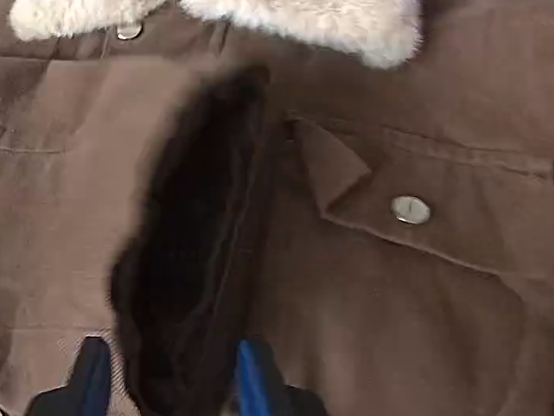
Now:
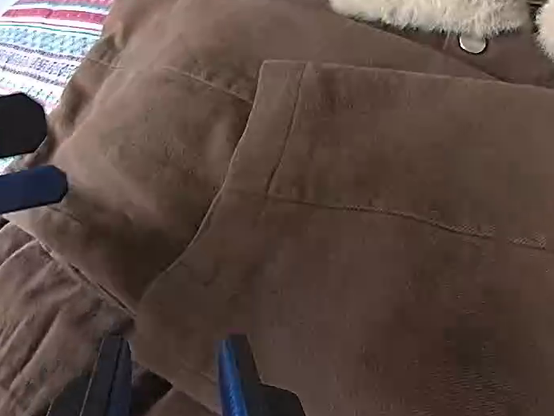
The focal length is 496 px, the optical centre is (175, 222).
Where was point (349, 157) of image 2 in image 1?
[16, 160]
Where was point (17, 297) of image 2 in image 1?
out of view
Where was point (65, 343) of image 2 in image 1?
out of view
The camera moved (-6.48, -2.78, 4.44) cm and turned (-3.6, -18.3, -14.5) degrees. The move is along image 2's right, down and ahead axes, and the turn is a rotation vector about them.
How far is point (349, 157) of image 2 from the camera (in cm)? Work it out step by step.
Same point in image 1: (16, 160)
Lens distortion: too large to triangulate
Depth ≈ 20.3 cm
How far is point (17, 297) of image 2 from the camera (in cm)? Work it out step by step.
Same point in image 1: out of view, so can't triangulate
Depth ≈ 25.6 cm
